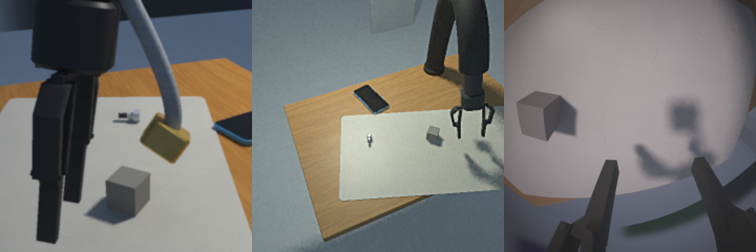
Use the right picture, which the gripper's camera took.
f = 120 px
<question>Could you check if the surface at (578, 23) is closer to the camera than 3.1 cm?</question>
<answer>No</answer>
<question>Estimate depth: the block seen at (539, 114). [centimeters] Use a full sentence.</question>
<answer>In this image, the depth of the block seen at (539, 114) is roughly 8.3 cm.</answer>
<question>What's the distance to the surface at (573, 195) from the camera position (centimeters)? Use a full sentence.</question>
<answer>Seen from the camera, the surface at (573, 195) lies at a depth of 22.3 cm.</answer>
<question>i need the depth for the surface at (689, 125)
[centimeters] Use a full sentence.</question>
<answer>In this image, the depth of the surface at (689, 125) is roughly 14.7 cm.</answer>
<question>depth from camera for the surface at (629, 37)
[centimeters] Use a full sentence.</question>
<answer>The distance between the camera and the surface at (629, 37) comes out to 8.8 cm.</answer>
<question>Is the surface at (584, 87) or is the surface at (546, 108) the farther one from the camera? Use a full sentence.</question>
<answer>Between the surface at (584, 87) and the surface at (546, 108), the object deeper in the scene is the surface at (584, 87).</answer>
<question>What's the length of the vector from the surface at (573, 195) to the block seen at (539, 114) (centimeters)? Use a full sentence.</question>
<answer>The distance separating the surface at (573, 195) and the block seen at (539, 114) is roughly 22.6 cm.</answer>
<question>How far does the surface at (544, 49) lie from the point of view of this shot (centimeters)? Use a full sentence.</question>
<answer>The surface at (544, 49) appears at a camera distance of 8.2 cm.</answer>
